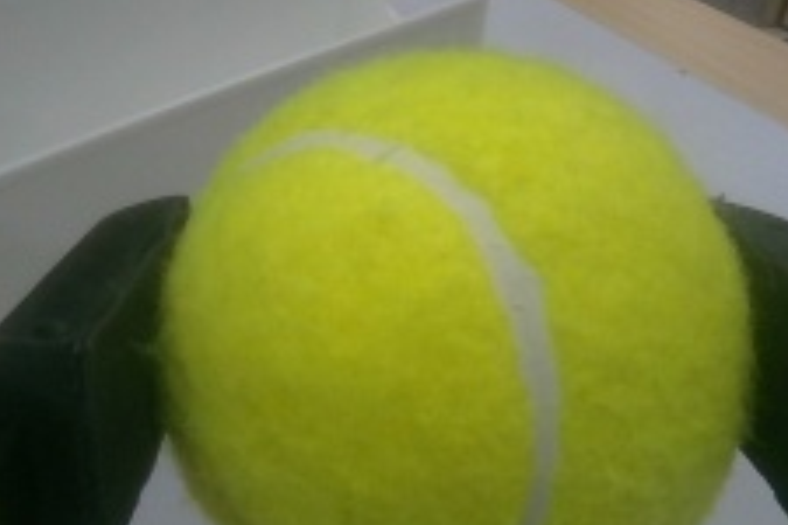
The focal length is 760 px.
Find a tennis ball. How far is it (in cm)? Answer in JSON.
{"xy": [457, 341], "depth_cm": 6.5}
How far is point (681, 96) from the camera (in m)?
0.357
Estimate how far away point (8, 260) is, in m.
0.192
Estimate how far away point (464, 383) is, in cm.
6.5
